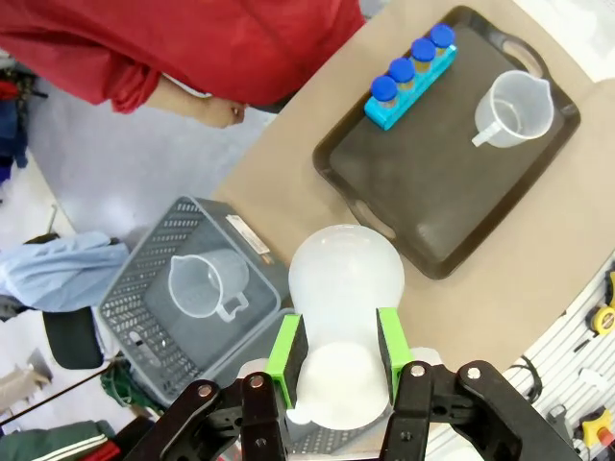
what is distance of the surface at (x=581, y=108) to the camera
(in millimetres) 446
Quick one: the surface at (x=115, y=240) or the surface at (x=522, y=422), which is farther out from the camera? surface at (x=115, y=240)
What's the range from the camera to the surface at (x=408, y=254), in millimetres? 517
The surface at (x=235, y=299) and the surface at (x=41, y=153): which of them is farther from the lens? surface at (x=41, y=153)
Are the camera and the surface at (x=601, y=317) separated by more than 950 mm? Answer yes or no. No.
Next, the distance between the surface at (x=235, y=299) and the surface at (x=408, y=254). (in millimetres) 288
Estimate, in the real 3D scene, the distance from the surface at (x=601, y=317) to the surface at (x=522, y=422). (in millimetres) 753
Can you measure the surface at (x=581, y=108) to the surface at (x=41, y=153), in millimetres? 2784
